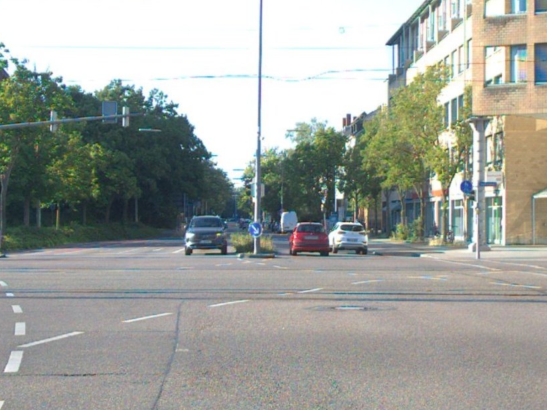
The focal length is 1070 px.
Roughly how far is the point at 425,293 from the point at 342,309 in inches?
172

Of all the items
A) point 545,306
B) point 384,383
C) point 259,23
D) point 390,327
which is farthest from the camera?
point 259,23

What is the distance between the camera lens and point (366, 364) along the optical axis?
10.3 m

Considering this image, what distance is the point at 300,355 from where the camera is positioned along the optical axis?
11.0 m

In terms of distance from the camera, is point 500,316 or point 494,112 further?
point 494,112

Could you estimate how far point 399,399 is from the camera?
838 cm

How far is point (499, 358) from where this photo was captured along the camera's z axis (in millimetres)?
10706

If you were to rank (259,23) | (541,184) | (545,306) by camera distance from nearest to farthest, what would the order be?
(545,306) → (259,23) → (541,184)

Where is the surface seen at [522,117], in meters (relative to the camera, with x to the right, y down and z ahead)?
(15.52, -5.22, 66.80)

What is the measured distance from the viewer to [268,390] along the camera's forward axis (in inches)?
350

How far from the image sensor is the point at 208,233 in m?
49.3

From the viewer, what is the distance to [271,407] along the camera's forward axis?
8.13 meters

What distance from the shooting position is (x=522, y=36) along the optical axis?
185ft

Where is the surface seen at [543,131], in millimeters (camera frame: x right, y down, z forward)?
(16824, -4380, 66809)

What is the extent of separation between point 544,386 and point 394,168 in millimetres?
67864

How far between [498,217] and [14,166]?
31.7 metres

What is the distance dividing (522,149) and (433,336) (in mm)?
56084

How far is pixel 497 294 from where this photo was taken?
19761 mm

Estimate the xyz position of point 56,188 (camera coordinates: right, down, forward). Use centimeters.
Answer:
(-1559, -118, 7707)

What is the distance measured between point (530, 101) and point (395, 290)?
122 feet

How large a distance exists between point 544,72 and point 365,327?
148ft

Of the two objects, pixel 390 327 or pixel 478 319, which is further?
pixel 478 319

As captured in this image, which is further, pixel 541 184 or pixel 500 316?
pixel 541 184
